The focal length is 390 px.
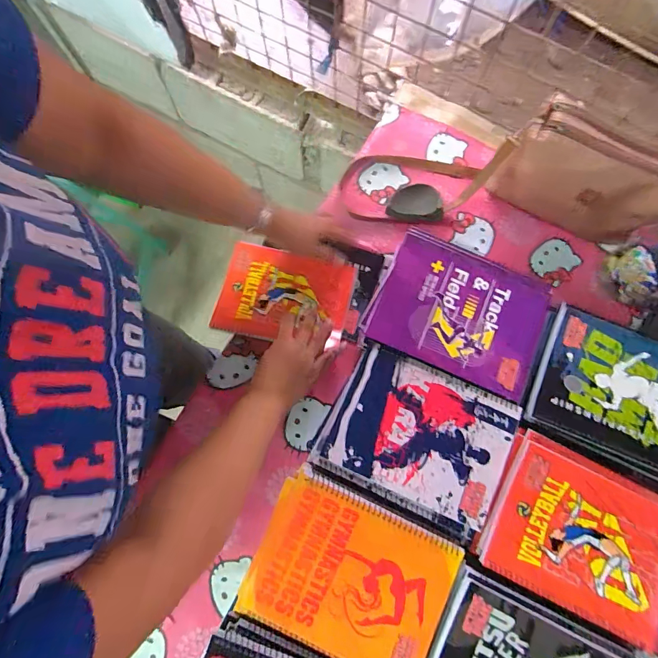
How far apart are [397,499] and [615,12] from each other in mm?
649

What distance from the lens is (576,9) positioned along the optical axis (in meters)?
0.49

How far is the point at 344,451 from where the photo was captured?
0.45 m

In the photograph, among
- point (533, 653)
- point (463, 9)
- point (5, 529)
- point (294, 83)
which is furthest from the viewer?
point (294, 83)

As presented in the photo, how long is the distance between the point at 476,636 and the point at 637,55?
28.93 inches

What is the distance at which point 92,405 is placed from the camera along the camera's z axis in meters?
0.24

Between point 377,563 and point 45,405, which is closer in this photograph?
point 45,405

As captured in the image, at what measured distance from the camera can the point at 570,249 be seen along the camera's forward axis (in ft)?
2.06

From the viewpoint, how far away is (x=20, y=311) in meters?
0.21

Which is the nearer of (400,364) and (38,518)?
(38,518)

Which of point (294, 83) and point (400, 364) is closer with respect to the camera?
point (400, 364)

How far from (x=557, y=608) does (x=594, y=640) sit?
0.04 m

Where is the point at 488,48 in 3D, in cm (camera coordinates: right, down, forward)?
(24.8, -43.4, 59.5)

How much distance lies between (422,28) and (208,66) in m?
0.55

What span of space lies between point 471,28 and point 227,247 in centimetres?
96.9

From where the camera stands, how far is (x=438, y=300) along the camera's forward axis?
481mm

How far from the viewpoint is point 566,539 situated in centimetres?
42.5

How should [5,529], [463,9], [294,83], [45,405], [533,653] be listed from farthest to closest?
[294,83], [463,9], [533,653], [45,405], [5,529]

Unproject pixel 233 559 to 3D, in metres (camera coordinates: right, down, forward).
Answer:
(-0.132, 0.324, 0.552)

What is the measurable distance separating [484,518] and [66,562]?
1.279 feet

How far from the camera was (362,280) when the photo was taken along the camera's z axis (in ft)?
2.05

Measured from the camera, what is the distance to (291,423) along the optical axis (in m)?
0.58

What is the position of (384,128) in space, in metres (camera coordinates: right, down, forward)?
(0.100, -0.355, 0.686)
